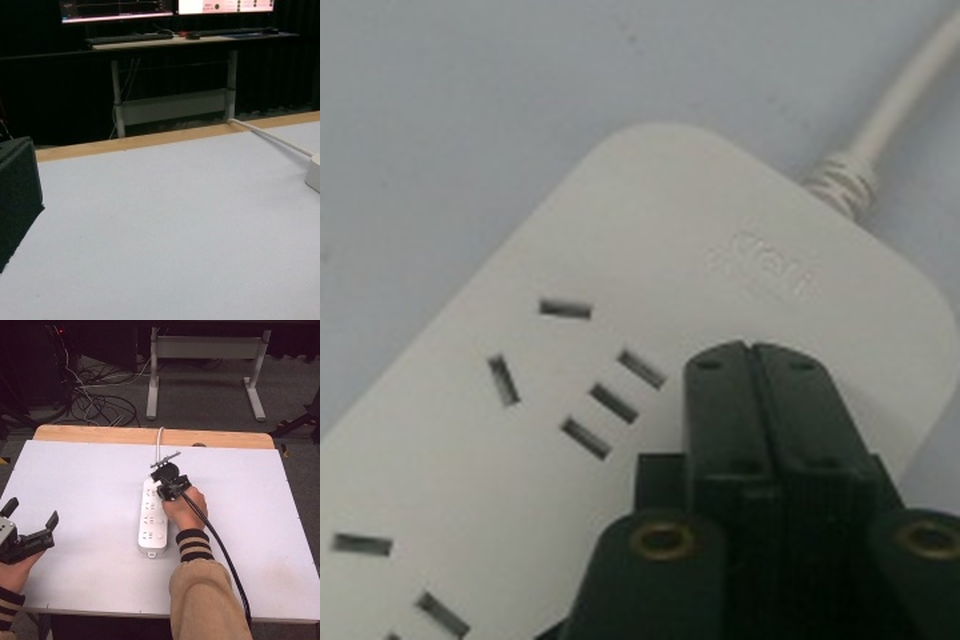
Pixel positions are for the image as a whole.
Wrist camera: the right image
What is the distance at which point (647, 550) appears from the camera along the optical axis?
0.069 meters

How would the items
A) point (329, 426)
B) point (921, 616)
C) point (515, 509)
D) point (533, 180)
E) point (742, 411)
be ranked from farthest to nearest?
point (533, 180), point (329, 426), point (515, 509), point (742, 411), point (921, 616)

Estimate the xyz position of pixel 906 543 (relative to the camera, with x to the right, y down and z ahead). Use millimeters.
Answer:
(23, 19, 67)

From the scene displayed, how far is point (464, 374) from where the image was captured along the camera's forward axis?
0.119 m

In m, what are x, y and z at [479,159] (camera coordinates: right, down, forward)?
(-0.033, -0.033, 0.166)

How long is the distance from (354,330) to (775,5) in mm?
118

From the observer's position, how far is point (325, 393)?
145mm

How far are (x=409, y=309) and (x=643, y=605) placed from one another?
0.104 metres

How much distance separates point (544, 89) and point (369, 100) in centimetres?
3.7

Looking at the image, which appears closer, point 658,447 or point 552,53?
point 658,447

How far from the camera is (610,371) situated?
120mm

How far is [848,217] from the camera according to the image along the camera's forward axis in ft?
0.471

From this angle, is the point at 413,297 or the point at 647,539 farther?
the point at 413,297

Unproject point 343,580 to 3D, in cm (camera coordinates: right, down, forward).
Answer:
(-4.0, 3.5, 10.6)

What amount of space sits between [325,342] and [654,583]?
0.346 feet

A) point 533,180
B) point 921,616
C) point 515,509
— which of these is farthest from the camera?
point 533,180

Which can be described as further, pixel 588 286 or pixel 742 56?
pixel 742 56

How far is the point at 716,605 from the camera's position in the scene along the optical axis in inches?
2.37

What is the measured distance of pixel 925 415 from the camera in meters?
0.119

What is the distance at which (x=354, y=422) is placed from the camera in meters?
0.115

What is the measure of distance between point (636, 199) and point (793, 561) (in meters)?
0.071

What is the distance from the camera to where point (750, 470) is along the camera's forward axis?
75 mm

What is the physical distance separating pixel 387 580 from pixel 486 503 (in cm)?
1.6
